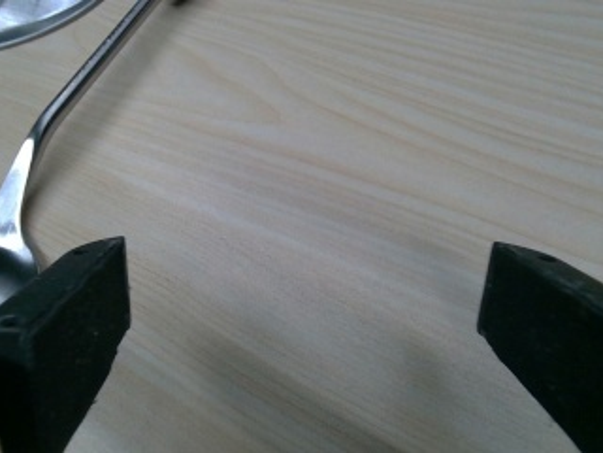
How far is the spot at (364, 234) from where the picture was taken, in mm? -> About 136 mm.
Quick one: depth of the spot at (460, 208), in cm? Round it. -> About 14 cm.
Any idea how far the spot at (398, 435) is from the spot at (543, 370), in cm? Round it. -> About 5 cm.
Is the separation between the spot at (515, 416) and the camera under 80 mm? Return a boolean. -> False
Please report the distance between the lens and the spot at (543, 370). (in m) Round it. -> About 0.08 m.
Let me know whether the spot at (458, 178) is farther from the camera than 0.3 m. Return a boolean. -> False
